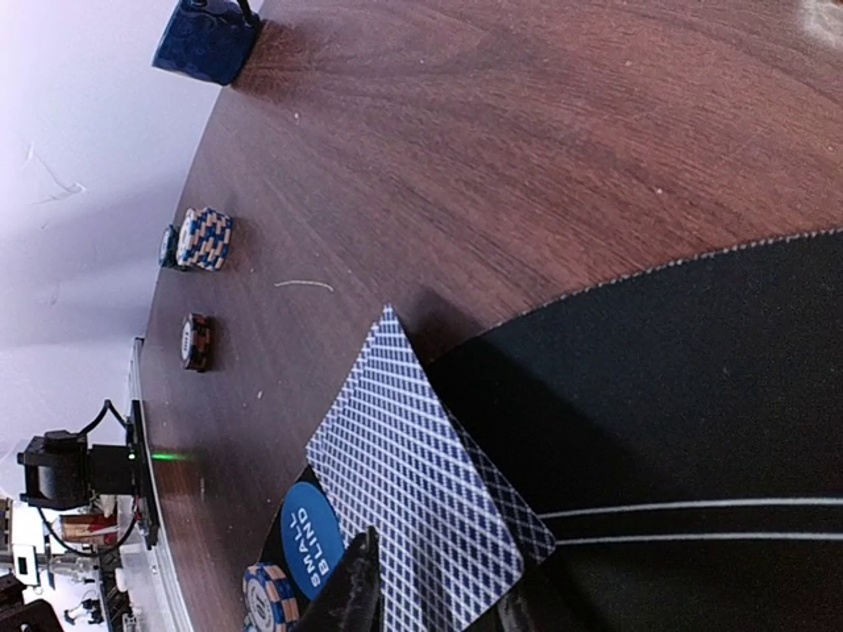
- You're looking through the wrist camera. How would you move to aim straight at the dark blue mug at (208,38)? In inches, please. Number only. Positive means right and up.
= (-7.9, 7.3)
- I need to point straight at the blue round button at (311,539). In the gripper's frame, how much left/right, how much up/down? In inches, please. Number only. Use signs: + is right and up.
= (-1.8, -1.9)
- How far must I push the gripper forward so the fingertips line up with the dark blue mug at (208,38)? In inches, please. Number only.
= 12.8
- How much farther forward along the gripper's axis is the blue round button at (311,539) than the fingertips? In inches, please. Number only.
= 1.5
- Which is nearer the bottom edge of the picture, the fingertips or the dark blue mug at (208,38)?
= the fingertips
